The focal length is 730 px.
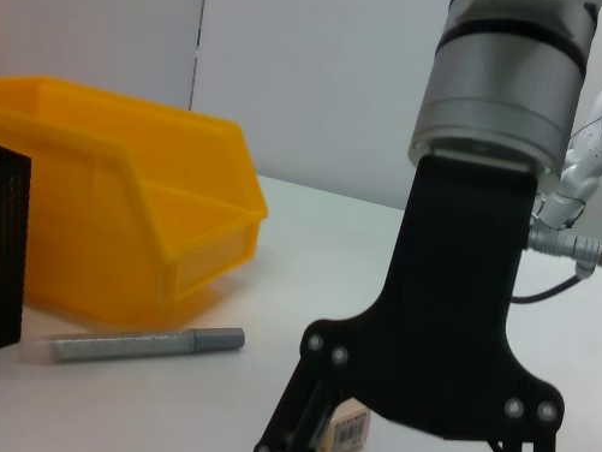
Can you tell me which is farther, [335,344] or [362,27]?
[362,27]

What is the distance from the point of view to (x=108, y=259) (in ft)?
1.46

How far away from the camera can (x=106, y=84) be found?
750 mm

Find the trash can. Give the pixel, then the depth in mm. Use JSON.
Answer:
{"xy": [95, 194], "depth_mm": 433}

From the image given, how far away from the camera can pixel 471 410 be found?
21.6cm

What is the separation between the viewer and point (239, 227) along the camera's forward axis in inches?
19.95

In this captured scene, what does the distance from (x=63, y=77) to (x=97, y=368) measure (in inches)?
14.13

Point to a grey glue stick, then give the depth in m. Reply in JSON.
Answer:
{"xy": [144, 343], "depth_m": 0.428}

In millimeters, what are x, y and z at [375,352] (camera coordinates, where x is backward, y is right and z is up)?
(-221, 22, -38)

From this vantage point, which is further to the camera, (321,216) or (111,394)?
(321,216)

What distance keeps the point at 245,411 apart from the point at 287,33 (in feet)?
1.96

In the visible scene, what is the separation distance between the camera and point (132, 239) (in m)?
0.43

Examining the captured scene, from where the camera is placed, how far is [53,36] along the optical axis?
647 millimetres

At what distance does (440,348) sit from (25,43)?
0.52m

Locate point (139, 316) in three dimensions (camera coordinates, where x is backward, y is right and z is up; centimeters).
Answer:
(-45.0, -9.9, -5.6)

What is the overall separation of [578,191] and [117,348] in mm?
1740

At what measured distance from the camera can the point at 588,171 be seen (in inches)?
75.40

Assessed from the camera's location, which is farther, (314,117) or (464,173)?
(314,117)

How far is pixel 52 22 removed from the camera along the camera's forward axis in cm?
64.0
